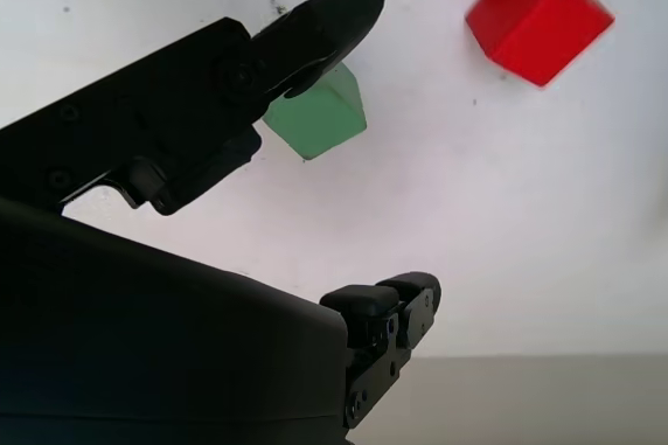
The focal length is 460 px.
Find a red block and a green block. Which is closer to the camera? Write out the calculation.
Red block: at (536, 13), depth ≈ 23.2 cm
Green block: at (319, 113), depth ≈ 26.9 cm
Compare the depths: 23.2 < 26.9
Closer to the camera: red block
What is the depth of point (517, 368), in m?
0.76
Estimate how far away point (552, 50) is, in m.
0.25
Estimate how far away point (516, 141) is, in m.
0.37
